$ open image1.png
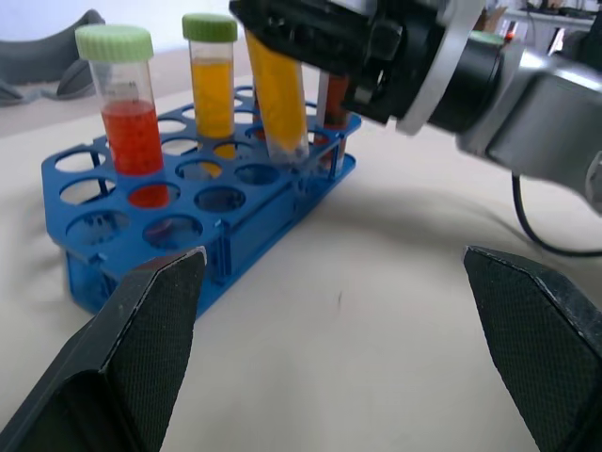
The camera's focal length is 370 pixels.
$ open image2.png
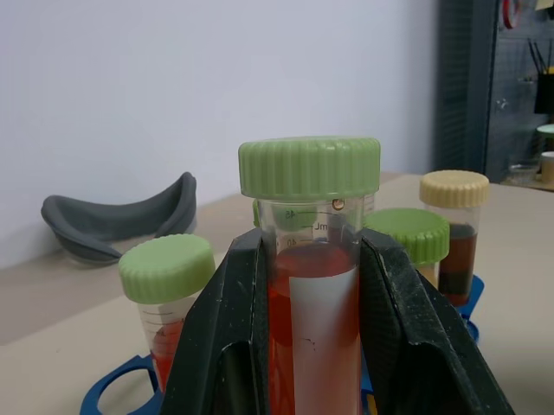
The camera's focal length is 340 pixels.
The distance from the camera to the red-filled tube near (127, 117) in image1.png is 20.1 cm.
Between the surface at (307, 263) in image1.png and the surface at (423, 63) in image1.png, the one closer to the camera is the surface at (423, 63) in image1.png.
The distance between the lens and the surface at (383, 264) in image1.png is 23.7 cm.
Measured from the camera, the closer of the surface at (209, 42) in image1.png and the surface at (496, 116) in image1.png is the surface at (496, 116) in image1.png.
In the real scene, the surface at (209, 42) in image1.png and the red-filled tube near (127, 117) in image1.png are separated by 7.3 cm, point to point.
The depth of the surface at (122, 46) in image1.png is 17.8 cm.
